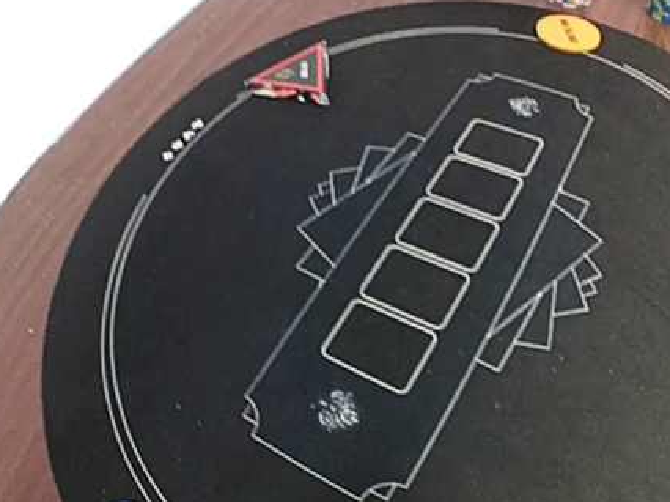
Tell me how far into the scene point x=500, y=266 sits, measured from the camera. Use centimeters.
25
What distance is point x=376, y=217 from the camera at? Use centimeters.
29
what is distance of point x=554, y=98 to the camera
Use centimeters.
32
How far away does point x=515, y=262 sit from the point where this was shot? Use centimeters.
25
